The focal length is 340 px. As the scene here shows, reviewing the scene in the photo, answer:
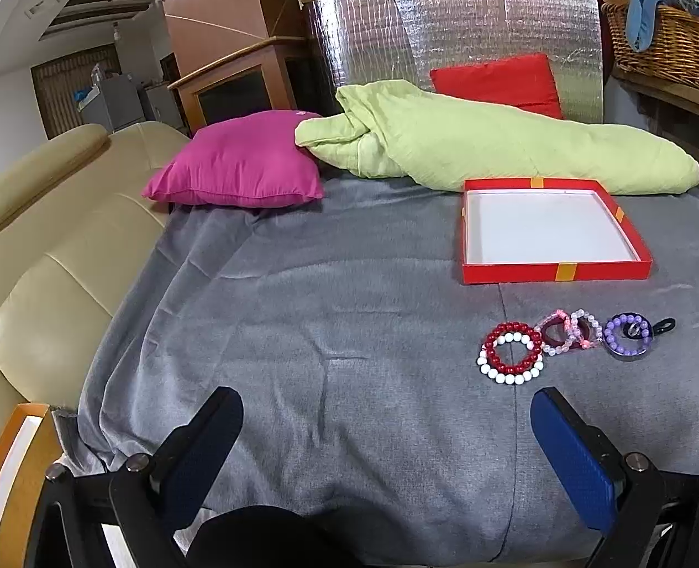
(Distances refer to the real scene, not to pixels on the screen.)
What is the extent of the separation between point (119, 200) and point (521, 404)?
85.9 centimetres

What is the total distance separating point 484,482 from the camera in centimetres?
23.4

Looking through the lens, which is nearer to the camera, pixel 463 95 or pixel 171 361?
pixel 171 361

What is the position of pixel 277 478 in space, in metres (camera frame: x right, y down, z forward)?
(-0.076, 0.189, 0.289)

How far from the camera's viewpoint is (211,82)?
92.7 cm

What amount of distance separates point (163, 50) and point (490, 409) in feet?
17.337

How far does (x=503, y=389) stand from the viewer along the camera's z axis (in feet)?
0.939

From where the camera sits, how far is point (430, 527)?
9.18 inches

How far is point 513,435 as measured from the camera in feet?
0.820

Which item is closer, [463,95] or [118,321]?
[118,321]

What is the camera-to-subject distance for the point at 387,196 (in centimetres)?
68.1

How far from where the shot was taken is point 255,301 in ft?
1.654

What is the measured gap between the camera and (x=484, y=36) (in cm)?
83.2

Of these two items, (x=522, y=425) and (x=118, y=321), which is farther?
(x=118, y=321)

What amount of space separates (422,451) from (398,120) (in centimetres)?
56.2

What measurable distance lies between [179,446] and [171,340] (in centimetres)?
47.4

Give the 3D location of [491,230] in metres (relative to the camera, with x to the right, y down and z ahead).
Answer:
(0.217, -0.084, 0.486)
